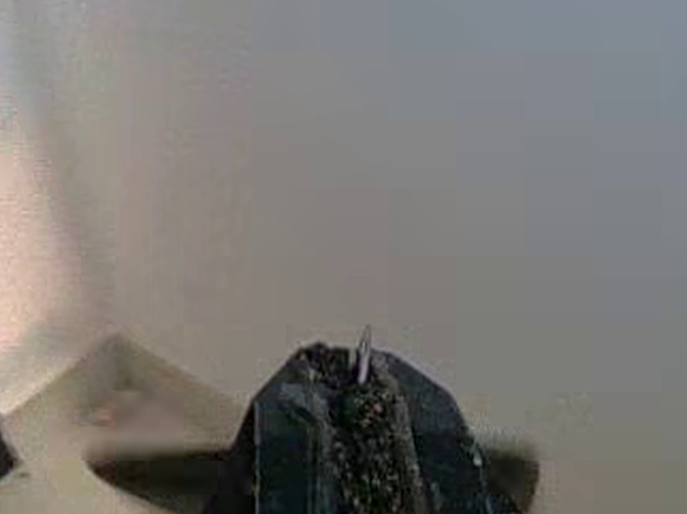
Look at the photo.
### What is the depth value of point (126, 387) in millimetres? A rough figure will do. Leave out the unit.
1174

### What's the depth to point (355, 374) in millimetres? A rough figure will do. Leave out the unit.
98

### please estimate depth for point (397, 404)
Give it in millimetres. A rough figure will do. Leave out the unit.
92

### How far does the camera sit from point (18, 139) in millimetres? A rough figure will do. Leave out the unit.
976

